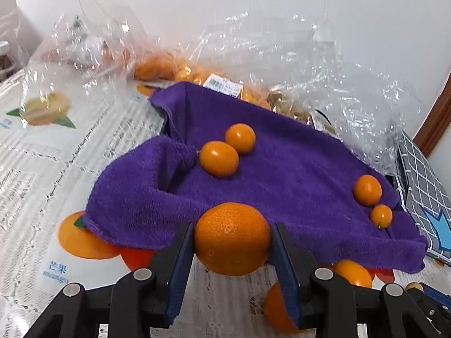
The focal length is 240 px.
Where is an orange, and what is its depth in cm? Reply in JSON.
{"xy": [232, 238], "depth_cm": 10.4}
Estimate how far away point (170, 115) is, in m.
0.220
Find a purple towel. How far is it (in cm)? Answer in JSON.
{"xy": [276, 177], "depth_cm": 26.9}
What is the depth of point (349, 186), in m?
0.324
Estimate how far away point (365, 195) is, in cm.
28.8
